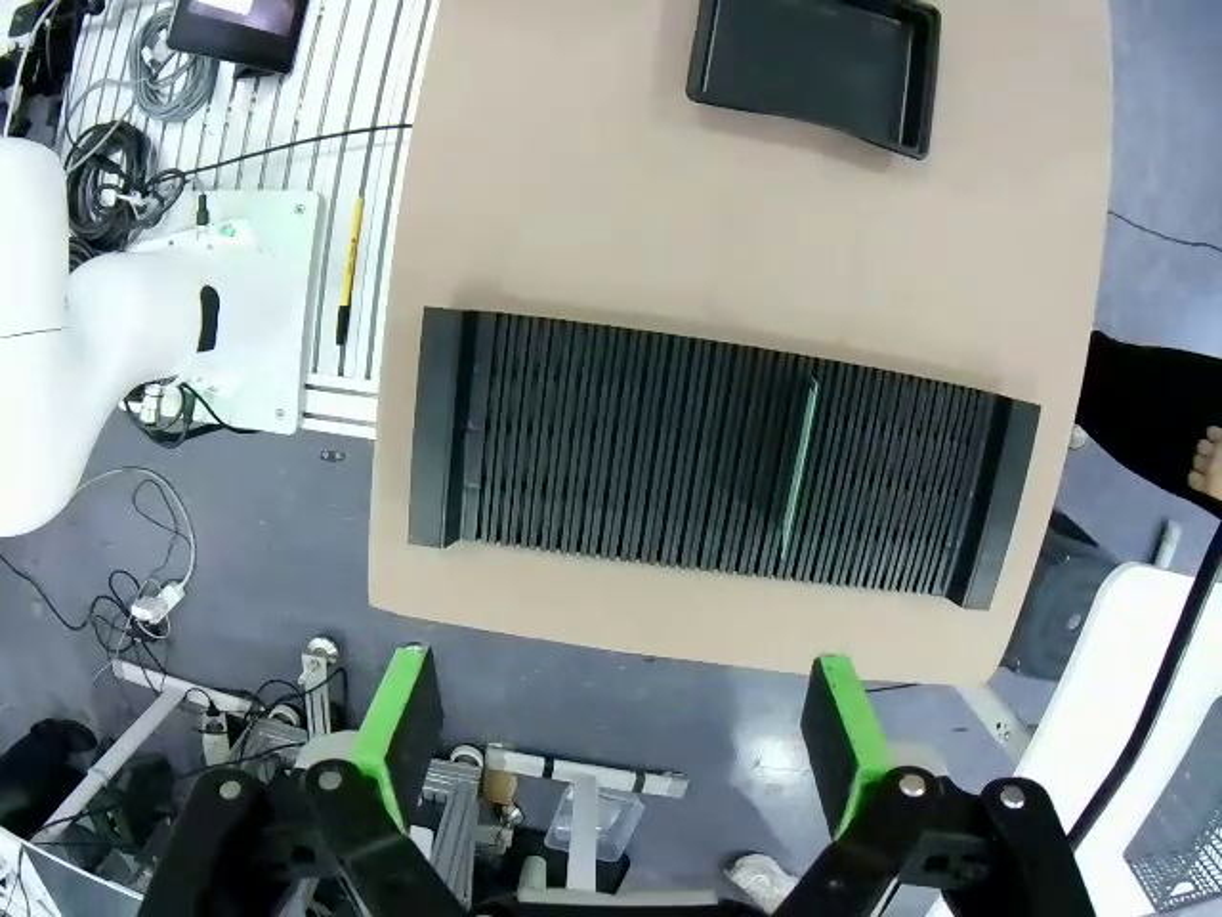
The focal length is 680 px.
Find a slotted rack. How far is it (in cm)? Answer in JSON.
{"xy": [592, 461], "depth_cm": 51.1}
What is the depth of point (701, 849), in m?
1.734
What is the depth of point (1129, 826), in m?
0.658
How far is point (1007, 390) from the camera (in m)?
0.515
